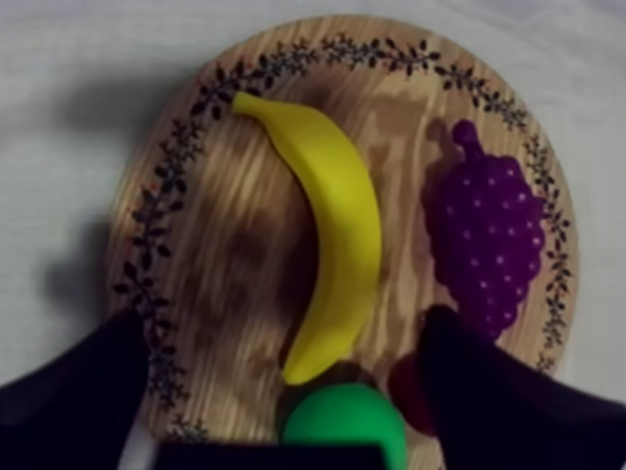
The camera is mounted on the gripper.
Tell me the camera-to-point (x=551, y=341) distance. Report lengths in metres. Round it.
0.31
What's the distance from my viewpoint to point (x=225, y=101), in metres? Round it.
0.24
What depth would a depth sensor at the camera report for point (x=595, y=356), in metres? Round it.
0.34
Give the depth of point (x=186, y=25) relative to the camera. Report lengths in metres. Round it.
0.23
